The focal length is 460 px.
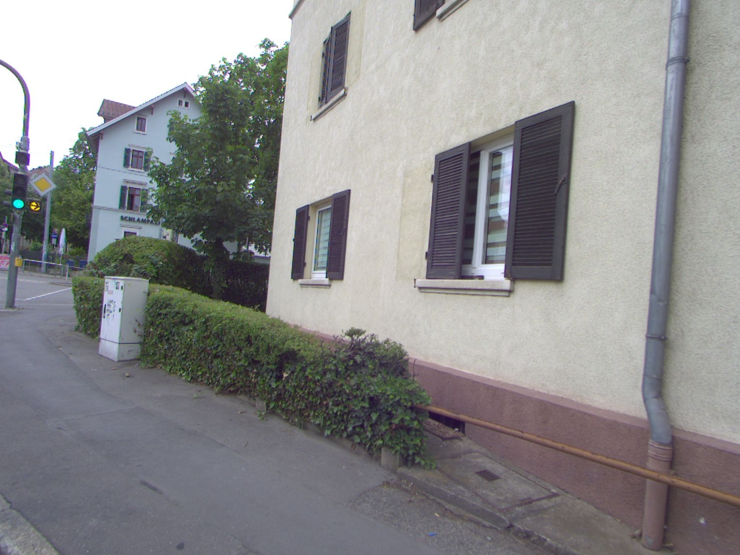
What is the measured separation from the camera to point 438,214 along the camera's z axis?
4854mm

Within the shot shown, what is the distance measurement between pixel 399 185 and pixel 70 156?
68018 millimetres

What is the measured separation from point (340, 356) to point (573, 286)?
380cm

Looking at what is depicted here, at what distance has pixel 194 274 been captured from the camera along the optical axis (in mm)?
11492

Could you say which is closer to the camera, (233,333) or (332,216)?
(233,333)

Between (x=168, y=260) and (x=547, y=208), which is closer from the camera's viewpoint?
(x=547, y=208)

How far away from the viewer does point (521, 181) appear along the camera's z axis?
3.81 meters

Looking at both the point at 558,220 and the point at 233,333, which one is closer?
the point at 558,220

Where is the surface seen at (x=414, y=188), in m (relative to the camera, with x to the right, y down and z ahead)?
(0.52, -0.98, 5.29)

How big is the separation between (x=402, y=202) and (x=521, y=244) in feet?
6.89

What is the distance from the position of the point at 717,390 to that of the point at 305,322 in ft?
20.8

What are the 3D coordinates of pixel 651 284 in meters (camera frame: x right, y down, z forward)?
(1.78, 0.04, 2.85)

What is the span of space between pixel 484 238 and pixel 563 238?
1.15 metres

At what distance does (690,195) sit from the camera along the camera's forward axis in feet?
8.87

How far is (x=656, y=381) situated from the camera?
2.63 meters

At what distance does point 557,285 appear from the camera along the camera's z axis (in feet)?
11.4

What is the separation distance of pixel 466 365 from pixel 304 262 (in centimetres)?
461

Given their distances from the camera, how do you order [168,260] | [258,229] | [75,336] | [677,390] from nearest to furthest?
[677,390], [75,336], [168,260], [258,229]

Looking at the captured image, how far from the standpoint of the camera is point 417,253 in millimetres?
5132

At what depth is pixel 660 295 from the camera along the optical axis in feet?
8.73

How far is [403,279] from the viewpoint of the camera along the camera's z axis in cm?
535

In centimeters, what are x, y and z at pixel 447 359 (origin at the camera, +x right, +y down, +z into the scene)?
(77, 78, 450)

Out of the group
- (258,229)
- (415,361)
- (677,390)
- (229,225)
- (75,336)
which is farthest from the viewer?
(229,225)
